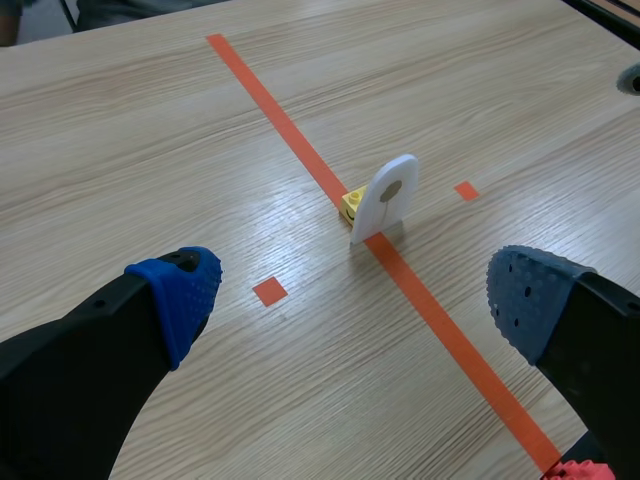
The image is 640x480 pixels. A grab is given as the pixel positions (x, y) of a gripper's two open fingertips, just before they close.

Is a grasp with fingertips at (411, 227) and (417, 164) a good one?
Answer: No

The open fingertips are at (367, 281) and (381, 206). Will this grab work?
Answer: No

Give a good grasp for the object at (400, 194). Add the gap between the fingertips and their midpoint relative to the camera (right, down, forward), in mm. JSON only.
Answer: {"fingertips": [[368, 166], [407, 214]], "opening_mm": 52, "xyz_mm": [49, -45, 303]}

